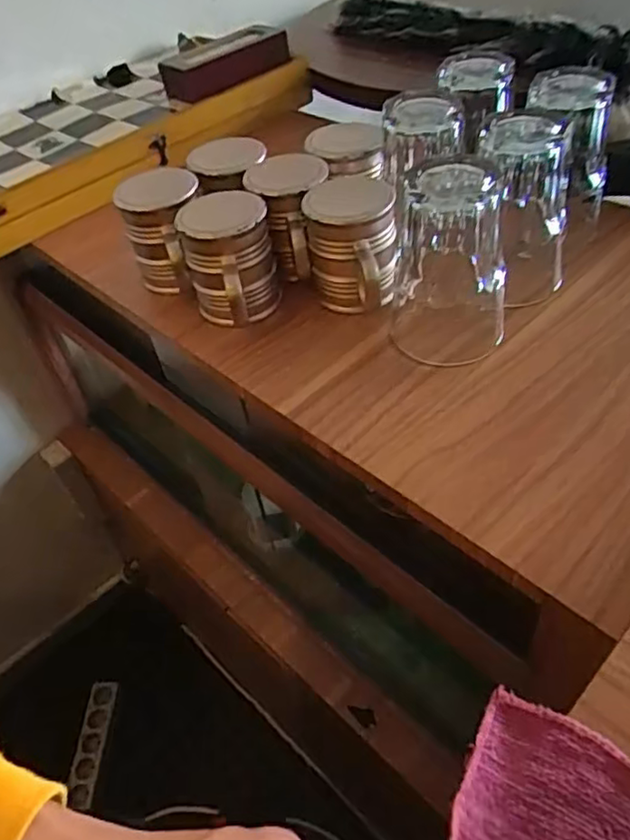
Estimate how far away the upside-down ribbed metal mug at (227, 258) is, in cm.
53.5
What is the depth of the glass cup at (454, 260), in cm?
46.3
